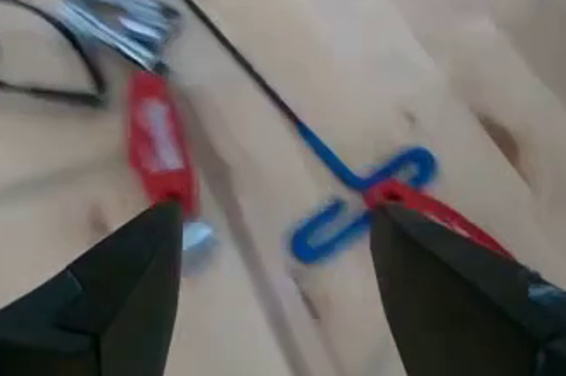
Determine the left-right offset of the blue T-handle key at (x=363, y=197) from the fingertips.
right by 4.8 centimetres
